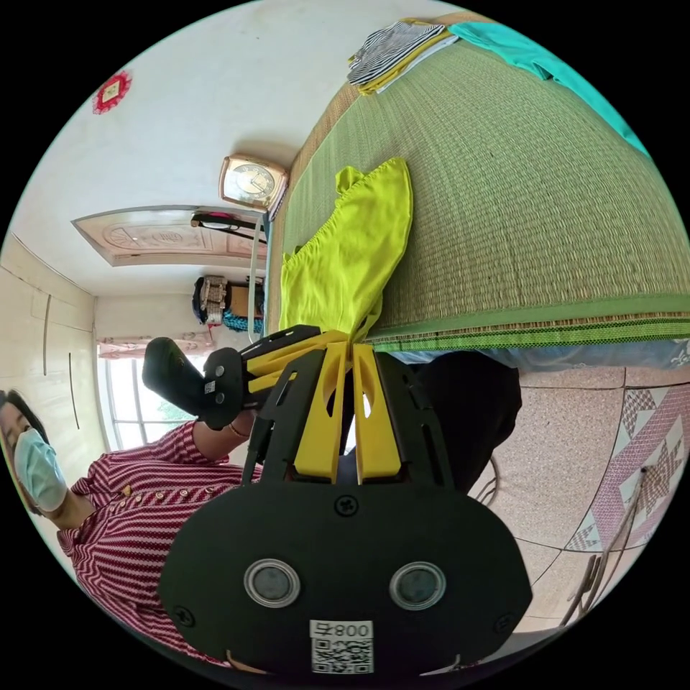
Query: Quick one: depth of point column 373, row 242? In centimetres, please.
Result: 25.9 centimetres
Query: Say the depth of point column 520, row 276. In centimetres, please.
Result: 12.5 centimetres
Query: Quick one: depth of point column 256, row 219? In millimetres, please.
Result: 1078 millimetres
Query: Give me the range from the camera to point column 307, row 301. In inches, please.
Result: 19.7 inches
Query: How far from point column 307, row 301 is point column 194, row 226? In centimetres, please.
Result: 126.9 centimetres
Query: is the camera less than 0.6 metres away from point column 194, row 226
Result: no
